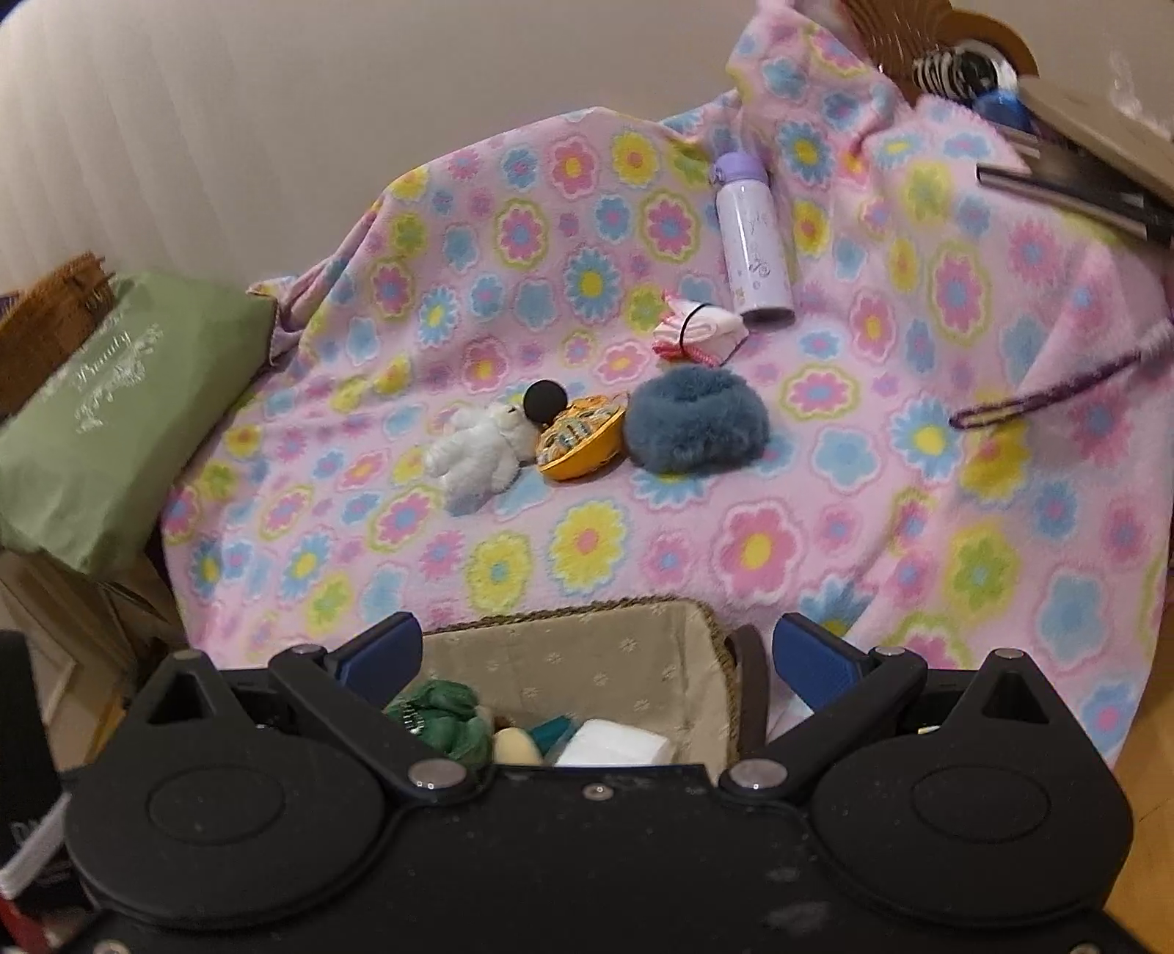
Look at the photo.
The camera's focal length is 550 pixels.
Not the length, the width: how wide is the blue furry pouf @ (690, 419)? 105 mm
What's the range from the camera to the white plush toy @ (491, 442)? 441 mm
